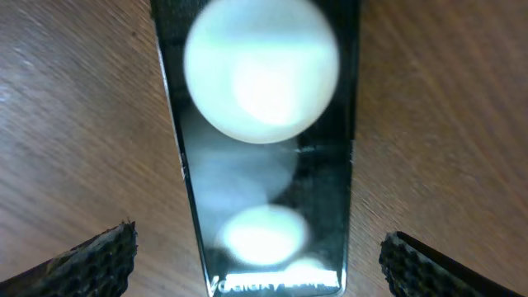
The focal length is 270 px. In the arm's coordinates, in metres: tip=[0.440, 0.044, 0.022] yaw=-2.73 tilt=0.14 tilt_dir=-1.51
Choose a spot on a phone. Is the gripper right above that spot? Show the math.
Phone: pixel (268, 189)
Spot straight below the gripper: (259, 207)
Offset right in the picture ~ 0.004 m
Offset up in the picture ~ 0.009 m
Picture right, in the arm's axes = (cos(yaw), sin(yaw)) = (cos(-2.73), sin(-2.73)) = (-0.916, -0.400)
Picture up, in the arm's axes = (-sin(yaw), cos(yaw)) = (0.400, -0.916)
Move = offset right * picture right + offset up * picture up = 0.004 * (-0.916, -0.400) + 0.009 * (0.400, -0.916) = (0.000, -0.010) m
Goal = tip + move = (0.440, 0.044) + (0.000, -0.010) = (0.440, 0.034) m
Distance to move = sqrt(0.000**2 + (-0.010)**2) = 0.010 m
Lined up (within 0.02 m)? 0.010 < 0.02, so yes
